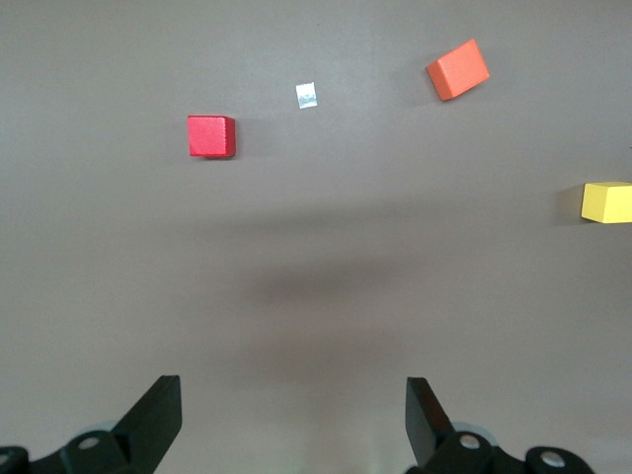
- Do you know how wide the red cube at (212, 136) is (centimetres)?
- 6.0 centimetres.
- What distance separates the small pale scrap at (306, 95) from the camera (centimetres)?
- 50.9 centimetres.
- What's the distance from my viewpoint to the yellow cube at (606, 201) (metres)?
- 0.505 metres.
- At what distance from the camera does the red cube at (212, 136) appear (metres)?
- 0.478 metres.
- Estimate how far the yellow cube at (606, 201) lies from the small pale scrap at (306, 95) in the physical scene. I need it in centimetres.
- 42.4 centimetres.
